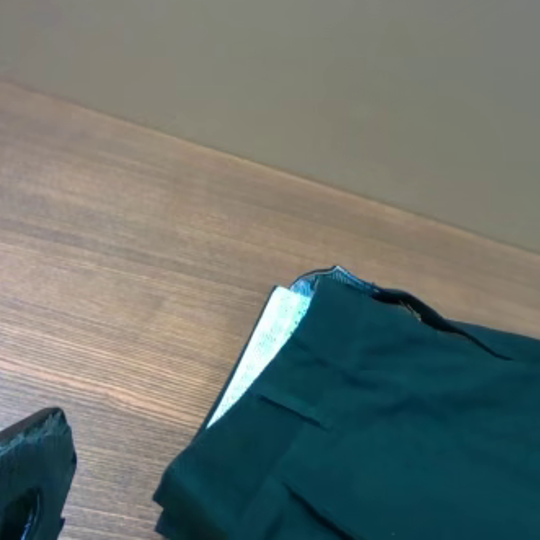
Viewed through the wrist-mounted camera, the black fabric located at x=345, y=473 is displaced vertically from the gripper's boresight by 15.9 centimetres down.
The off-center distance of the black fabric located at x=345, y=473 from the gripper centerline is 0.6 centimetres to the right.
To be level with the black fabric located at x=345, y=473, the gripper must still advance 12.8 centimetres.
